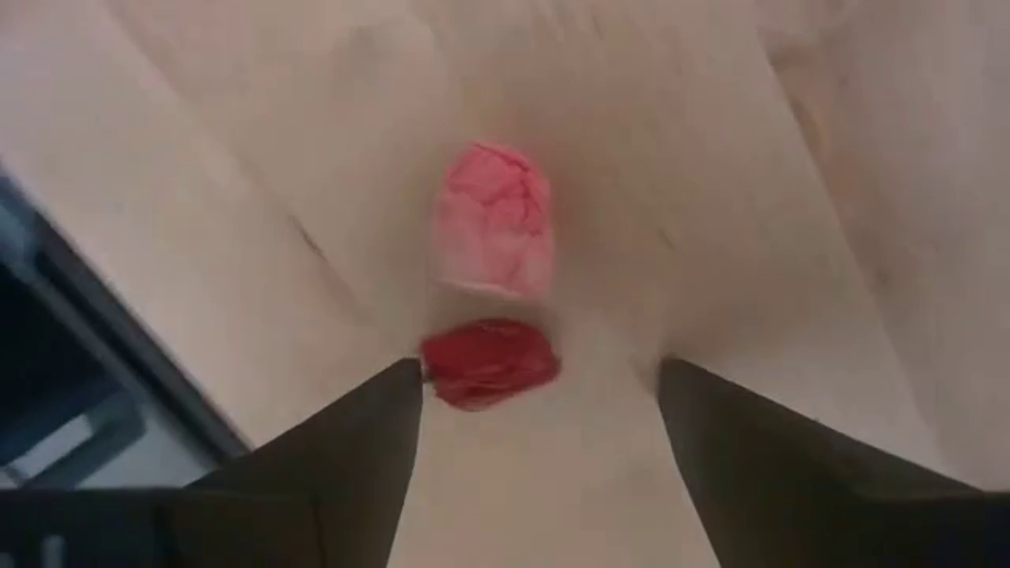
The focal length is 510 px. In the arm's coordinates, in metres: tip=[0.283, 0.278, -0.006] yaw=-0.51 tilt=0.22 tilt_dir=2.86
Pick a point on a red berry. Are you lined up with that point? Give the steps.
Red berry: at (491, 362)
Where the gripper would land: (550, 372)
Offset right in the picture ≈ -0.013 m
Offset up in the picture ≈ 0.003 m
Picture right, in the arm's axes = (cos(yaw), sin(yaw)) = (cos(-0.51), sin(-0.51)) = (0.873, -0.488)
Picture up, in the arm's axes = (-sin(yaw), cos(yaw)) = (0.488, 0.873)
Move = offset right × picture right + offset up × picture up = -0.013 × (0.873, -0.488) + 0.003 × (0.488, 0.873) = (-0.010, 0.009) m
Goal = tip + move = (0.283, 0.278) + (-0.010, 0.009) = (0.273, 0.287) m
Distance to move = √((-0.010)² + 0.009²) = 0.013 m
Lined up (within 0.02 m)? 0.013 < 0.02, so yes
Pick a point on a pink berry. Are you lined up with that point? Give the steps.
Pink berry: at (493, 237)
Where the gripper would land: (550, 372)
Offset right in the picture ≈ -0.012 m
Offset up in the picture ≈ 0.031 m
Picture right, in the arm's axes = (cos(yaw), sin(yaw)) = (cos(-0.51), sin(-0.51)) = (0.873, -0.488)
Picture up, in the arm's axes = (-sin(yaw), cos(yaw)) = (0.488, 0.873)
Move = offset right × picture right + offset up × picture up = -0.012 × (0.873, -0.488) + 0.031 × (0.488, 0.873) = (0.005, 0.033) m
Goal = tip + move = (0.283, 0.278) + (0.005, 0.033) = (0.288, 0.311) m
Distance to move = √(0.005² + 0.033²) = 0.033 m
Lined up (within 0.02 m)? 0.033 ≥ 0.02, so no
